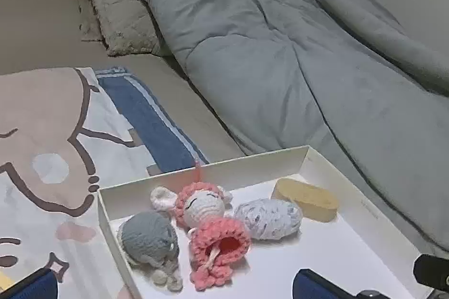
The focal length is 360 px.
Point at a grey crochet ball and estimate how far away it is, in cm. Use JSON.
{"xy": [148, 239], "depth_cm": 32.8}
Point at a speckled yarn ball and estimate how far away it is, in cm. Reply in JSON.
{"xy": [268, 218], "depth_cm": 38.2}
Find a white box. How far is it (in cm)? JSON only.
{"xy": [358, 247], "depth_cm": 42.2}
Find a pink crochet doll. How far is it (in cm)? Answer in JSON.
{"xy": [206, 227], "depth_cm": 33.7}
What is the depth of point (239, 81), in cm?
58.3
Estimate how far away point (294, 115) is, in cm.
52.1
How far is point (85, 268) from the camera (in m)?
0.345
